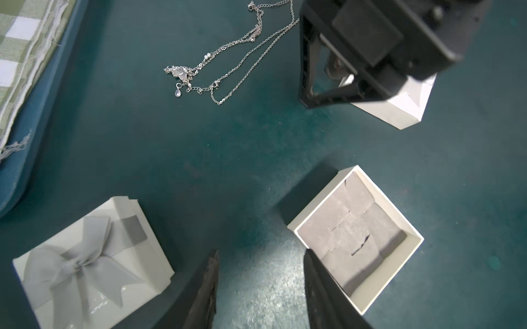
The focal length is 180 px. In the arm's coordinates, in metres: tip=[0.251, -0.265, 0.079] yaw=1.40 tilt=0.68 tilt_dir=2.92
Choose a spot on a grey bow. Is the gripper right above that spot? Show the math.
Grey bow: pixel (94, 264)
Going straight down, the gripper lands at: (257, 237)
Gap right in the image ~ -0.110 m
Gap up in the image ~ -0.009 m
Image right, in the arm's axes = (cos(yaw), sin(yaw)) = (cos(1.40), sin(1.40)) = (0.170, 0.985)
Image up, in the arm's axes = (-sin(yaw), cos(yaw)) = (-0.985, 0.170)
Move = gap right * image right + gap up * image up = -0.110 * (0.170, 0.985) + (-0.009) * (-0.985, 0.170) = (-0.010, -0.110) m
New position = tip + move = (0.251, -0.265) + (-0.010, -0.110) = (0.241, -0.375) m
Distance to move = sqrt((-0.010)**2 + (-0.110)**2) = 0.110 m
Lined up (within 0.02 m)? 0.110 >= 0.02, so no
